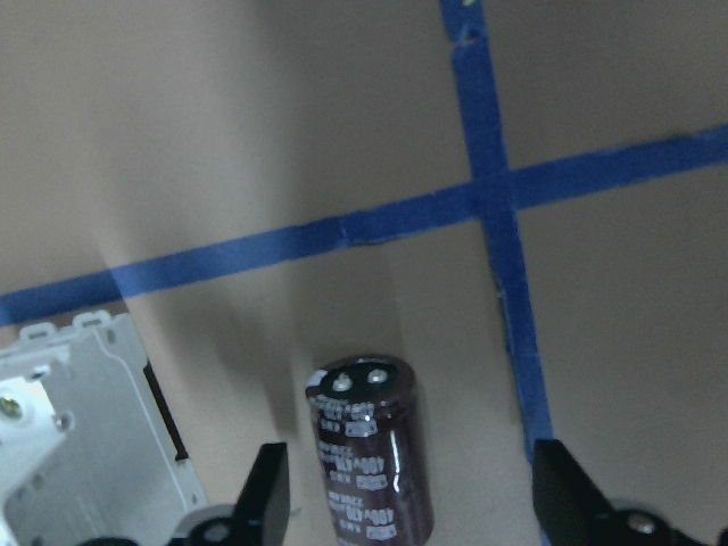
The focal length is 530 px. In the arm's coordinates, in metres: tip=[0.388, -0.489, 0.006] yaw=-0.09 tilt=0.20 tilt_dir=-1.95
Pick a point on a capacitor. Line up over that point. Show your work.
Capacitor: at (371, 449)
Going straight down, the gripper lands at: (407, 463)
Gap right in the image ≈ -0.010 m
Gap up in the image ≈ 0.021 m
Image right, in the arm's axes = (cos(yaw), sin(yaw)) = (cos(-0.09), sin(-0.09)) = (0.996, -0.090)
Image up, in the arm's axes = (-sin(yaw), cos(yaw)) = (0.090, 0.996)
Move = gap right · image right + gap up · image up = -0.010 · (0.996, -0.090) + 0.021 · (0.090, 0.996) = (-0.008, 0.022) m
Target = tip + move = (0.388, -0.489) + (-0.008, 0.022) = (0.380, -0.467) m
Length of the move = √((-0.008)² + 0.022²) = 0.023 m
Lined up before moving (within 0.02 m)? 0.023 ≥ 0.02, so no
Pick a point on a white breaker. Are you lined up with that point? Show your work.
White breaker: at (67, 444)
Going straight down, the gripper lands at: (407, 463)
Gap right in the image ≈ -0.079 m
Gap up in the image ≈ 0.030 m
Image right, in the arm's axes = (cos(yaw), sin(yaw)) = (cos(-0.09), sin(-0.09)) = (0.996, -0.090)
Image up, in the arm's axes = (-sin(yaw), cos(yaw)) = (0.090, 0.996)
Move = gap right · image right + gap up · image up = -0.079 · (0.996, -0.090) + 0.030 · (0.090, 0.996) = (-0.076, 0.037) m
Target = tip + move = (0.388, -0.489) + (-0.076, 0.037) = (0.312, -0.452) m
Length of the move = √((-0.076)² + 0.037²) = 0.085 m
Lined up (within 0.02 m)? 0.085 ≥ 0.02, so no
